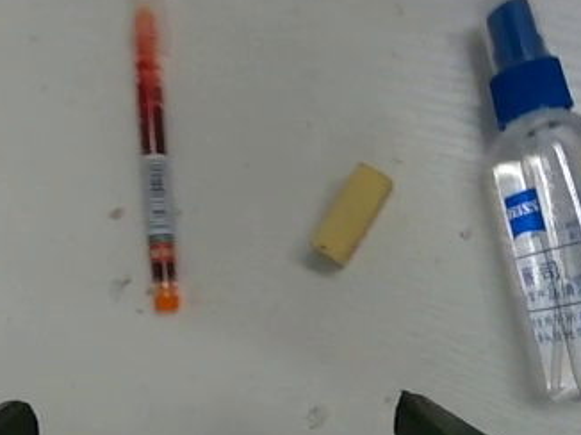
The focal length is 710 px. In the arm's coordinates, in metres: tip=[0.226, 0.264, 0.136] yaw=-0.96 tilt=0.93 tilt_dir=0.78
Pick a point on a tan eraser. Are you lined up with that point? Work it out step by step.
Tan eraser: at (351, 214)
Going straight down, the gripper lands at: (295, 383)
Error right in the picture ~ 0.024 m
Error up in the picture ~ 0.057 m
Picture right, in the arm's axes = (cos(yaw), sin(yaw)) = (cos(-0.96), sin(-0.96)) = (0.574, -0.819)
Picture up, in the arm's axes = (-sin(yaw), cos(yaw)) = (0.819, 0.574)
Move = error right * picture right + error up * picture up = 0.024 * (0.574, -0.819) + 0.057 * (0.819, 0.574) = (0.060, 0.013) m
New position = tip + move = (0.226, 0.264) + (0.060, 0.013) = (0.286, 0.277) m
Length of the move = sqrt(0.060**2 + 0.013**2) = 0.061 m
Lined up (within 0.02 m)? 0.061 >= 0.02, so no
